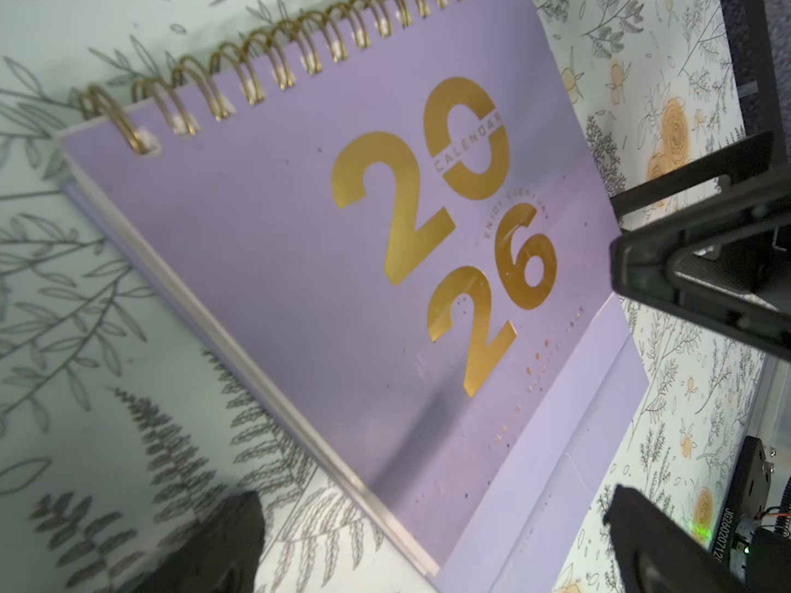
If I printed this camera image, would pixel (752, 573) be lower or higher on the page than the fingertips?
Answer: lower
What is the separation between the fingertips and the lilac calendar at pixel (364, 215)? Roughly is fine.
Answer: 8 cm
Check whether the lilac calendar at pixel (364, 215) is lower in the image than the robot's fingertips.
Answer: no
